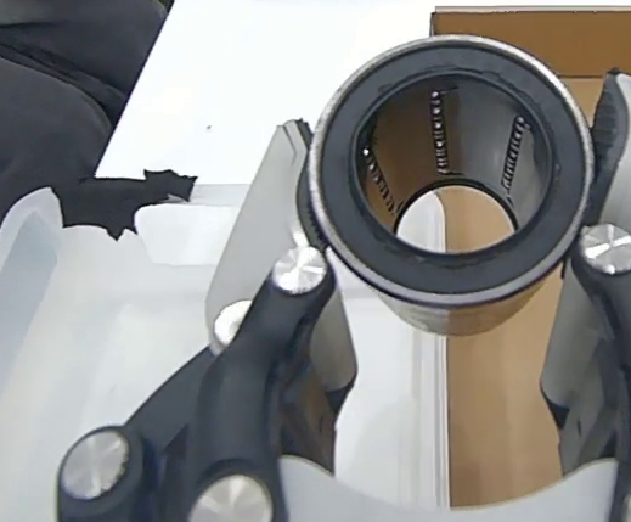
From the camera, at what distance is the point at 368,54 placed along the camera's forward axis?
1.519 feet

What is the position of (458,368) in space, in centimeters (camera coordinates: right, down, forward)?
(7.6, 5.9, 32.8)

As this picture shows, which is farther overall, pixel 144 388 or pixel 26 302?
pixel 144 388

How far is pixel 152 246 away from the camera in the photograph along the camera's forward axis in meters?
0.338

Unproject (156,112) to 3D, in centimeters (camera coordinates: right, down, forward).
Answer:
(-12.1, -11.3, 47.0)

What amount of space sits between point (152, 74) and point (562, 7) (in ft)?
1.068

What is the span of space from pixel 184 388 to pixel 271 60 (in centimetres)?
42.4

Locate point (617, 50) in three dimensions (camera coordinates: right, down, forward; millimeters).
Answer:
(215, -150, 375)

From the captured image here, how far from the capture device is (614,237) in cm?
8.4

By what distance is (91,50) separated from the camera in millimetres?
669

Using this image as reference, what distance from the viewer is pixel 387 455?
320mm

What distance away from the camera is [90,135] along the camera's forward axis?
64.7 centimetres

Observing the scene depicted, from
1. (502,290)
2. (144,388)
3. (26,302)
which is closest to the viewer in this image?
(502,290)

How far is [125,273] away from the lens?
0.369 meters

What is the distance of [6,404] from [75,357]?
3.8cm

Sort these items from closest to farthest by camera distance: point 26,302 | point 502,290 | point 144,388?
point 502,290, point 26,302, point 144,388

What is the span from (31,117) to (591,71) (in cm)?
52.0

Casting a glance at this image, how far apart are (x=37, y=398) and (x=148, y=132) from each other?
0.617ft

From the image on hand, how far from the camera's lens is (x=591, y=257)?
0.271ft

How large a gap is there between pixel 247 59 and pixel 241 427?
17.59 inches

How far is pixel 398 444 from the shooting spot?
321 millimetres

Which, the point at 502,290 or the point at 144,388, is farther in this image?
the point at 144,388
